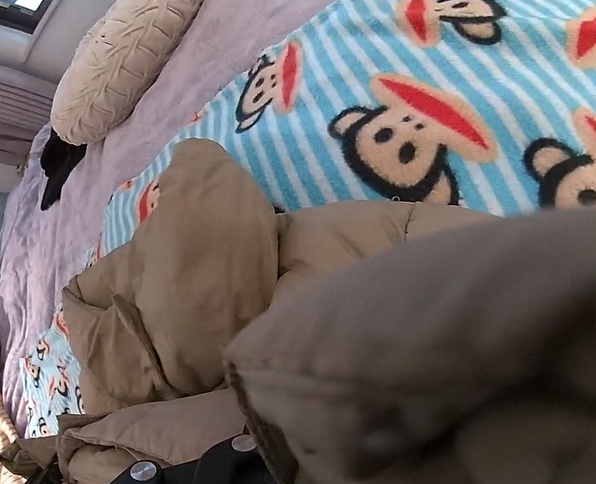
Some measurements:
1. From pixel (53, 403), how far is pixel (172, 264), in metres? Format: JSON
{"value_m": 0.57}
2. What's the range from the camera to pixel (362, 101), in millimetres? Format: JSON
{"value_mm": 187}
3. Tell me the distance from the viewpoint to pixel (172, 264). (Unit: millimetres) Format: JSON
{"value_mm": 170}
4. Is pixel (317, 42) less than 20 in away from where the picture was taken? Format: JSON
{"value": true}
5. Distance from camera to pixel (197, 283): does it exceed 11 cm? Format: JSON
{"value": true}
